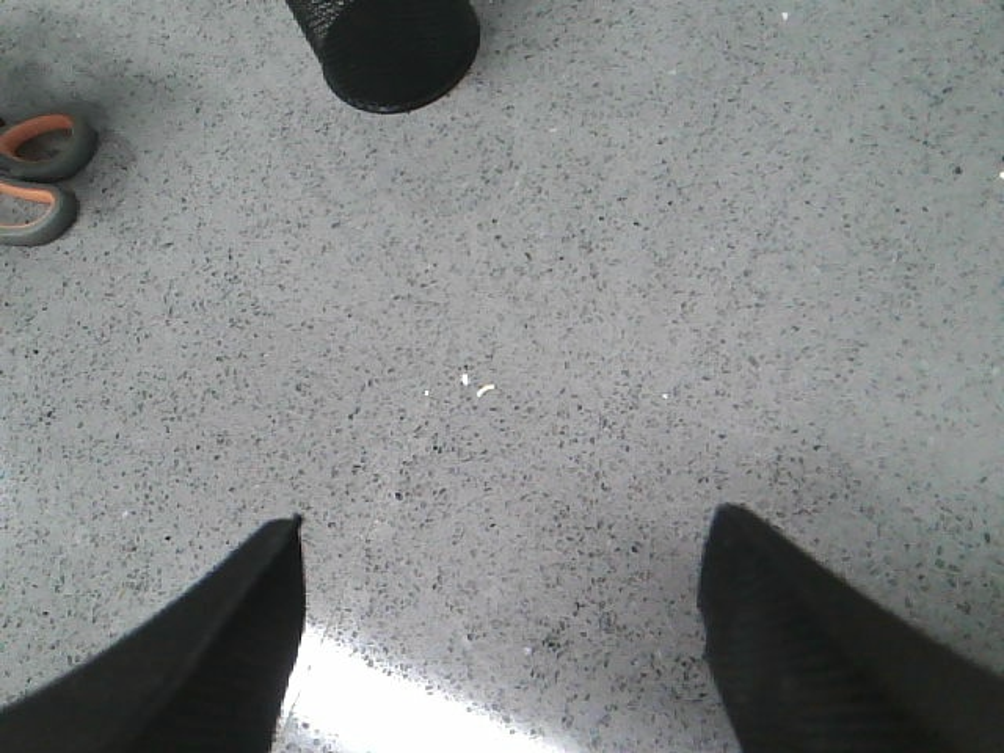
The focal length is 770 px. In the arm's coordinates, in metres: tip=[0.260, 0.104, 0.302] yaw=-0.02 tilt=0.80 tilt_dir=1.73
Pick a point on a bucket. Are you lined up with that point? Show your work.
Bucket: at (385, 47)
Where the gripper would land, going straight down: (604, 648)
Gap right in the picture ~ -0.080 m
Gap up in the picture ~ 0.270 m
Picture right, in the arm's axes = (cos(yaw), sin(yaw)) = (cos(-0.02), sin(-0.02)) = (1.000, -0.020)
Picture up, in the arm's axes = (-sin(yaw), cos(yaw)) = (0.020, 1.000)
Move = gap right * picture right + gap up * picture up = -0.080 * (1.000, -0.020) + 0.270 * (0.020, 1.000) = (-0.075, 0.272) m
New position = tip + move = (0.260, 0.104) + (-0.075, 0.272) = (0.185, 0.376) m
Length of the move = sqrt((-0.075)**2 + 0.272**2) = 0.282 m
Lined up (within 0.02 m)? 0.282 >= 0.02, so no
